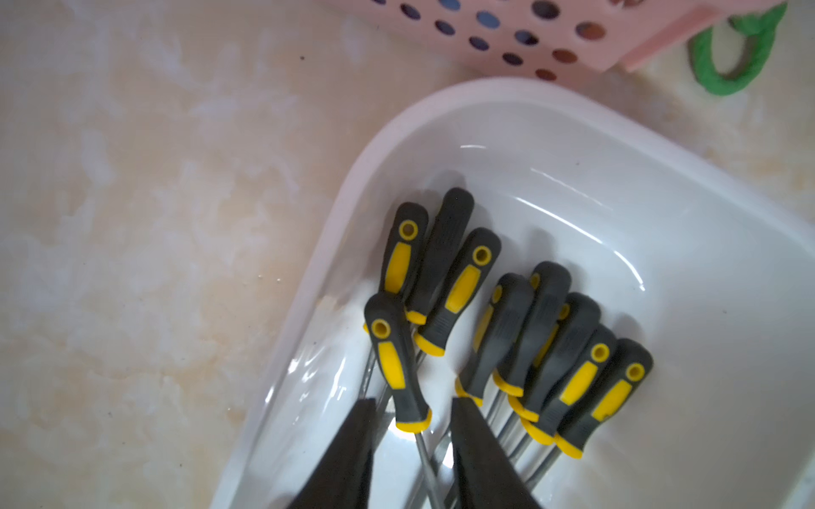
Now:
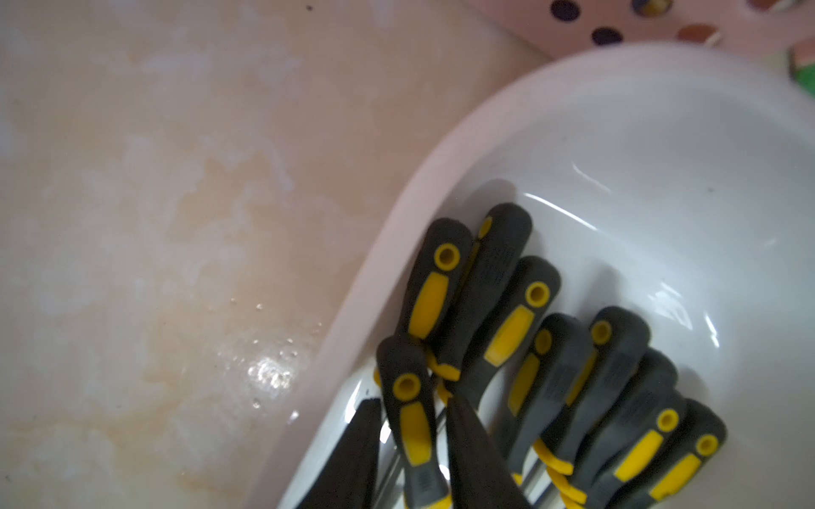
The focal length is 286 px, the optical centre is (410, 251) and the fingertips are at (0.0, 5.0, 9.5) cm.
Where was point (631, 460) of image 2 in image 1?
[572, 386]
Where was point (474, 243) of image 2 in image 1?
[430, 219]
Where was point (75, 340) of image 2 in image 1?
[152, 311]
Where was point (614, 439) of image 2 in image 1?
[556, 369]
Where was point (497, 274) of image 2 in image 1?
[448, 241]
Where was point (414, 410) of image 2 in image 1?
[388, 346]
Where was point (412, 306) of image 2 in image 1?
[385, 269]
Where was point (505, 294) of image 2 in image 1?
[458, 256]
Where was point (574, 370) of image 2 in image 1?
[518, 313]
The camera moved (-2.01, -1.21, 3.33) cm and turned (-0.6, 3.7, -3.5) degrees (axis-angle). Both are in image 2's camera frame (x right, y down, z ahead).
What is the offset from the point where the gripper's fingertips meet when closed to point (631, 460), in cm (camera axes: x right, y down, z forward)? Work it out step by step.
Same point in image 1: (572, 386)
Lens distortion: small
Without the rotation = (572, 386) rotated by (0.6, -3.7, 3.5) degrees = (540, 387)
Shift in x = 540 - 631 = -91 px
Pixels from centre = 540 - 410 = 130 px
Depth = (focal length · move right - pixels from centre · move ahead) / shift = (286 · (-2.01) - 130 · 3.33) / (-91) = (-574.86 - 432.9) / (-91) = -1007.76 / (-91) = 11.1 cm
Right of the camera ≈ 8.6 cm
Down from the camera ≈ 7.6 cm
Offset = (right, down, depth) - fingertips = (8.6, 7.6, 11.1) - (0.0, 5.0, 9.5) = (8.6, 2.6, 1.6) cm
Would the fingertips close on that exact spot? no
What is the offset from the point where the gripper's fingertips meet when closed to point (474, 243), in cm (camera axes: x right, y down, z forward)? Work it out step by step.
Same point in image 1: (430, 219)
Lens distortion: small
Without the rotation = (430, 219) rotated by (0.6, -3.7, 3.5) degrees = (414, 217)
Shift in x = 414 - 474 = -60 px
Pixels from centre = 414 - 410 = 4 px
Depth = (focal length · move right - pixels from centre · move ahead) / shift = (286 · (-2.01) - 4 · 3.33) / (-60) = (-574.86 - 13.32) / (-60) = -588.18 / (-60) = 9.8 cm
Right of the camera = (x - centre x) · depth / focal length = (474 - 410) · 9.8 / 286 = 2.2 cm
Down from the camera = (y - centre y) · depth / focal length = (243 - 251) · 9.8 / 286 = -0.3 cm
Offset = (right, down, depth) - fingertips = (2.2, -0.3, 9.8) - (0.0, 5.0, 9.5) = (2.2, -5.3, 0.3) cm
Would the fingertips close on that exact spot? no
